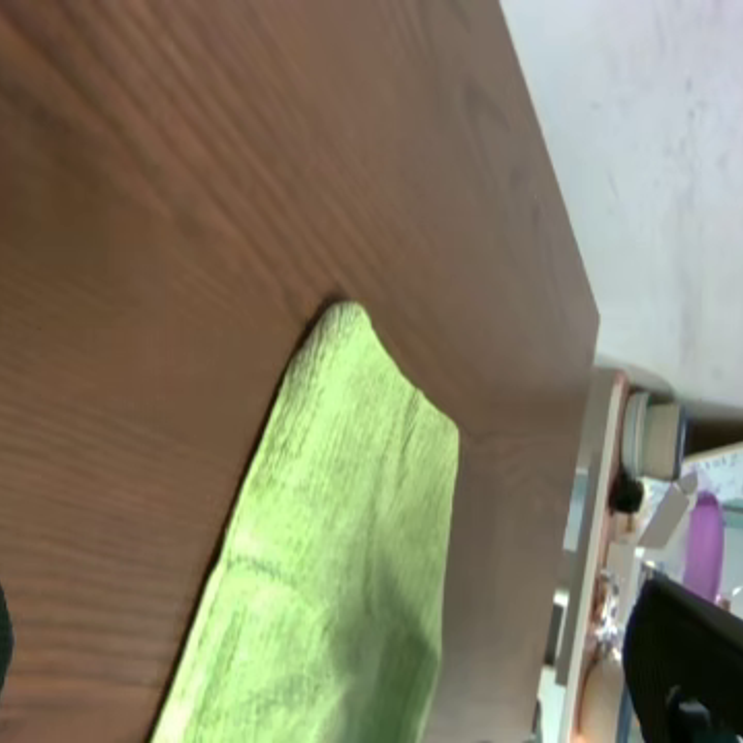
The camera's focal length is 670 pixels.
[request] Distance between end-effector fingertips and the cloth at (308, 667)? Give it in cm.
[reply] 31.6 cm
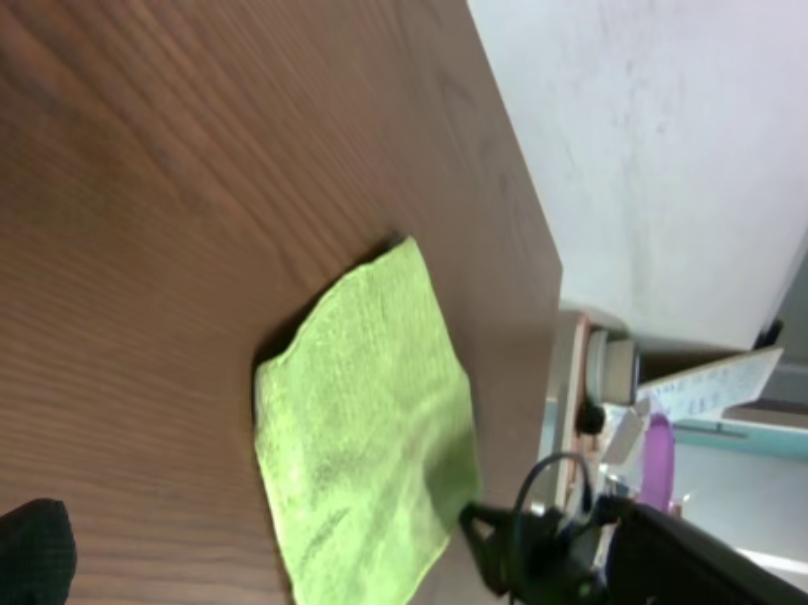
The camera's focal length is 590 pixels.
[request] Distance between end-effector fingertips and the cloth at (363, 433)? Give it in cm.
[reply] 32.7 cm
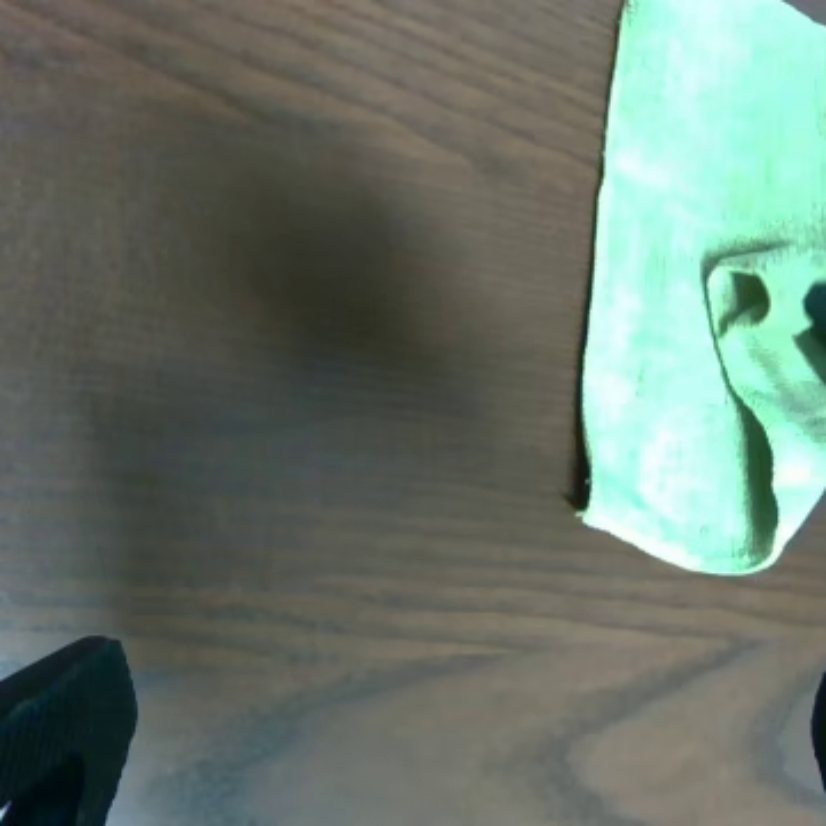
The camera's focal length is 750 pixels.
[request] Distance between end-effector fingertips and the cloth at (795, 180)? Give it in cm.
[reply] 34.0 cm
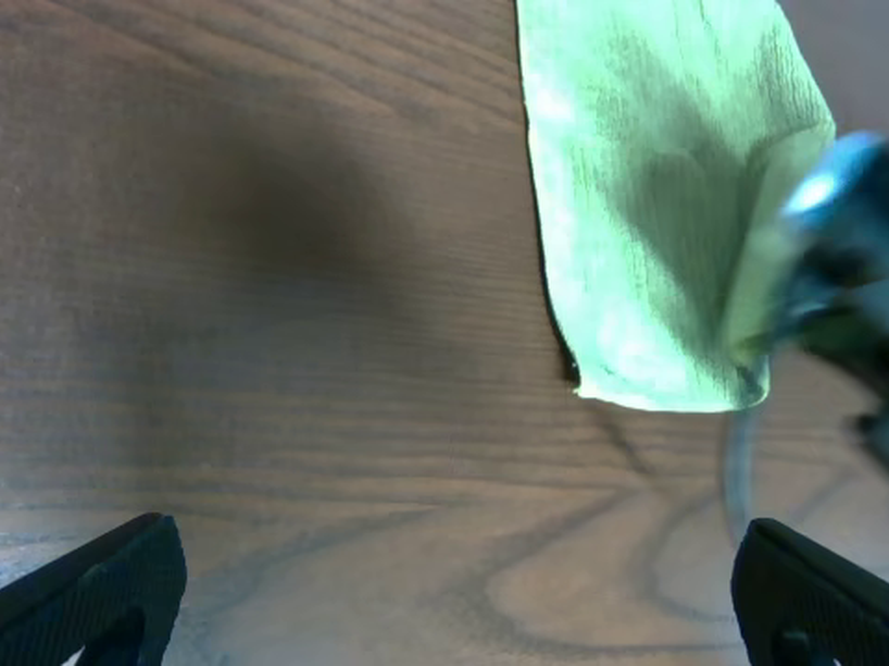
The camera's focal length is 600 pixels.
[request] Distance between end-effector fingertips and the cloth at (680, 117)? Give it in cm.
[reply] 35.7 cm
